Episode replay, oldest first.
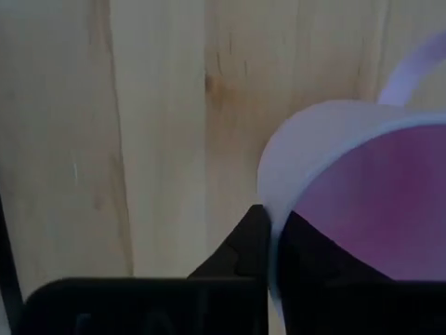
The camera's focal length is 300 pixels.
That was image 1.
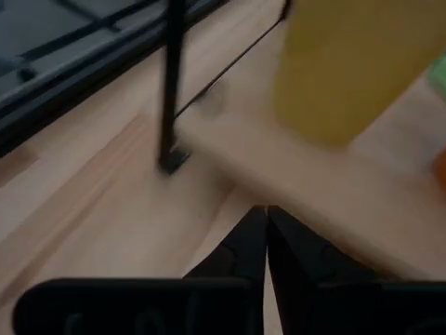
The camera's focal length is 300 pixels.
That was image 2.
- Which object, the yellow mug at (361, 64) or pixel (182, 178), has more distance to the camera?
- Pixel (182, 178), by depth.
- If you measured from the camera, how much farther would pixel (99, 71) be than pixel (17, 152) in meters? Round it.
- Estimated 0.05 m.
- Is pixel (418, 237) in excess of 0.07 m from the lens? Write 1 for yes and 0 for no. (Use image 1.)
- 1
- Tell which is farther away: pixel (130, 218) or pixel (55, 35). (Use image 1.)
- Pixel (130, 218) sits farther back.
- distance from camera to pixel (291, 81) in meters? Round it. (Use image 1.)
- The depth is 0.17 m.
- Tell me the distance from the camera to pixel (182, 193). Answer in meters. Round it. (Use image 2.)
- It's about 0.20 m away.
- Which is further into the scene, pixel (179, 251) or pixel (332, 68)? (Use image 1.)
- The farther one is pixel (179, 251).
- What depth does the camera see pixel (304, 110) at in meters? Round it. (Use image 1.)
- 0.17 m from the camera.
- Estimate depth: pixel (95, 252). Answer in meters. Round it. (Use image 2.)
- It's roughly 0.17 m from the lens.
